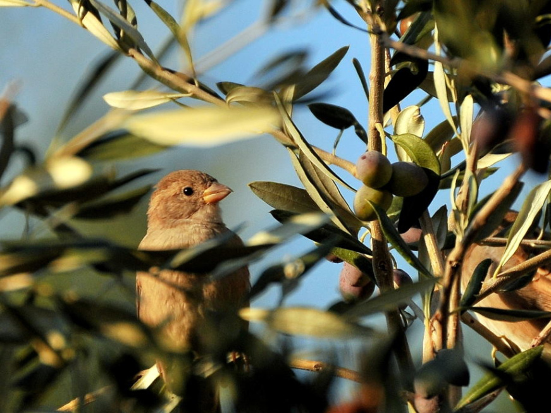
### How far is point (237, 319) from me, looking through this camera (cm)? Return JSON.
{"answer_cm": 49.2}

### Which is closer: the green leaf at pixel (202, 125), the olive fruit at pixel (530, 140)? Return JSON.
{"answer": "green leaf"}

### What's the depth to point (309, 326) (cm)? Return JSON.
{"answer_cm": 47.8}

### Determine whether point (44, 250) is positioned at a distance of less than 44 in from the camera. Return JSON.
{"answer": true}

